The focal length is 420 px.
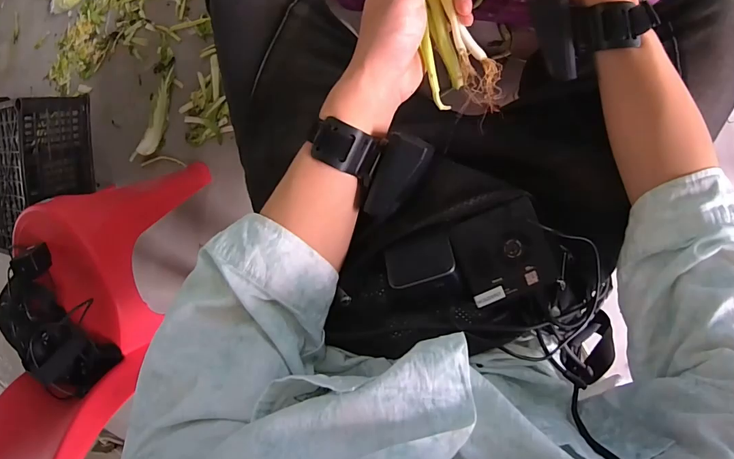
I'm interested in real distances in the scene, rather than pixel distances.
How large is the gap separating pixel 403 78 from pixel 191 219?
848mm

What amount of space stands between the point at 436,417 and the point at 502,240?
16.8 cm

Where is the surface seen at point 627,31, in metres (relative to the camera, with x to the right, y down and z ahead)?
(0.188, -0.139, 0.236)

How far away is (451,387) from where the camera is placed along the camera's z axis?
0.224 meters

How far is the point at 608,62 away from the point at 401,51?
0.166 meters

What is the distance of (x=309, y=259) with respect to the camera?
338mm

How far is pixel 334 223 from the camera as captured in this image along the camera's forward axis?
35.0 centimetres

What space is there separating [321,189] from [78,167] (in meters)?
1.098

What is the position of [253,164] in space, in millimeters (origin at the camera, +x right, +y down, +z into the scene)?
(-118, -64, 419)

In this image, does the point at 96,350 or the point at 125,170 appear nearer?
the point at 96,350

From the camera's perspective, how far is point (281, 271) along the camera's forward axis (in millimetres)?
326

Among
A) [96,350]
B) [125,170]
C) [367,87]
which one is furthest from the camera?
[125,170]

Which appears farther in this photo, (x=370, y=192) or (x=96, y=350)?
(x=96, y=350)

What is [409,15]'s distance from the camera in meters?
0.286

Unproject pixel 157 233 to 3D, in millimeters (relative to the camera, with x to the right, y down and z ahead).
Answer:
(-529, 25, 969)

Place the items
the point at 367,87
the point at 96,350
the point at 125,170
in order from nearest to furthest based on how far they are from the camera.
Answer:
the point at 367,87
the point at 96,350
the point at 125,170

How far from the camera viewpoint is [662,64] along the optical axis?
0.237m

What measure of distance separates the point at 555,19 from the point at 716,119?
0.660ft

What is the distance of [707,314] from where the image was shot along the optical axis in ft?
0.667

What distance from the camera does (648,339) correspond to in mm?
261

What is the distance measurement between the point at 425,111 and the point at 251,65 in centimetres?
18.7

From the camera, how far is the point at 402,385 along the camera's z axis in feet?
0.724
